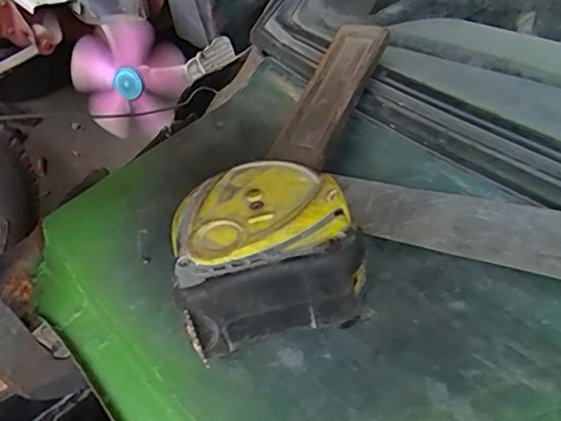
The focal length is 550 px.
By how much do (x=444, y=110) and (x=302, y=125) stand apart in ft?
0.213

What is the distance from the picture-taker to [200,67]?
1.383 metres

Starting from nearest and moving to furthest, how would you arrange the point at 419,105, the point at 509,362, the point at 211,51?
the point at 509,362 → the point at 419,105 → the point at 211,51

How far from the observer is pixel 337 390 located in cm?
17.9

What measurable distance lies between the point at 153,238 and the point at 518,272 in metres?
0.152

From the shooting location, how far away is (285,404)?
0.589ft

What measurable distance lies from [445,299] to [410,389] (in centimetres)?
3.9

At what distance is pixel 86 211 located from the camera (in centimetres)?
27.6

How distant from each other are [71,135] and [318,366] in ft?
7.201

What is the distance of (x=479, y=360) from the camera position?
179 mm

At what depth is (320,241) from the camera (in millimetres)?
179

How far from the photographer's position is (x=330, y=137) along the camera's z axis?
0.254 metres

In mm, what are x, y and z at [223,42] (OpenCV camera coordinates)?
(-145, -424, 1387)

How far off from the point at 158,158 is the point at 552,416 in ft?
0.715

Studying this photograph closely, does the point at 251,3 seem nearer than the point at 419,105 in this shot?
No

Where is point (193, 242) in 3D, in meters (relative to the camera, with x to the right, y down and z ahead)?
(-0.029, 0.011, 0.185)

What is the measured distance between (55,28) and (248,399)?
1.646 m

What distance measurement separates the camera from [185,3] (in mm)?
1729

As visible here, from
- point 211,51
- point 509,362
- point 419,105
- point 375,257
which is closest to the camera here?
point 509,362

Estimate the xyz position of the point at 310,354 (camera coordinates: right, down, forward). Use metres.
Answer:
(0.011, 0.050, 0.191)

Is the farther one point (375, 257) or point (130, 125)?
point (130, 125)

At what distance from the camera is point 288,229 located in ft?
0.600

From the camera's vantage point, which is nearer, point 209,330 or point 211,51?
point 209,330
